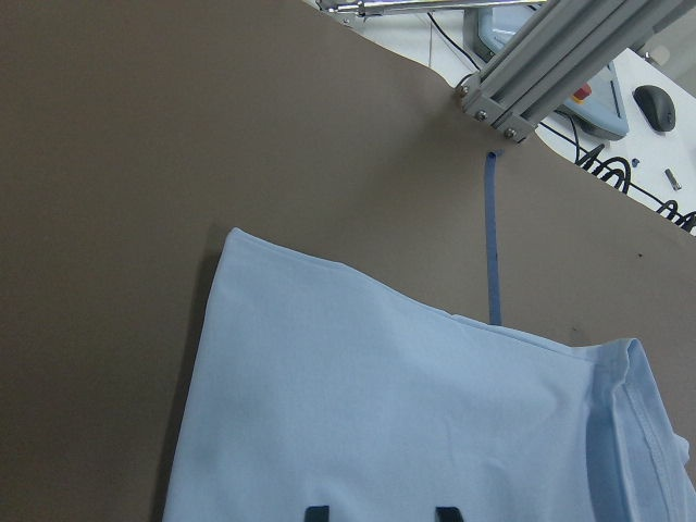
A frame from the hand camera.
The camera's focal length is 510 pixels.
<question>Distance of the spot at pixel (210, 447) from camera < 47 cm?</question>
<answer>Yes</answer>
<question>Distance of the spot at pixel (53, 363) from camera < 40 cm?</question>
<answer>Yes</answer>
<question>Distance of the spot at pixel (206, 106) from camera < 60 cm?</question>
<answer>Yes</answer>
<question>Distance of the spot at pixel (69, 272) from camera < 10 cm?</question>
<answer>No</answer>
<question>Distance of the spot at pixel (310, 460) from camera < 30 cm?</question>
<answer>Yes</answer>
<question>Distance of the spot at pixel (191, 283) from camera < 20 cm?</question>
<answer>No</answer>
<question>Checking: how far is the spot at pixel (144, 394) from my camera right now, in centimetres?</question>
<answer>21.1 cm</answer>
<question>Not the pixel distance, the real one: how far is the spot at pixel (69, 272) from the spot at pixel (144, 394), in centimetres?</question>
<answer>6.2 cm</answer>
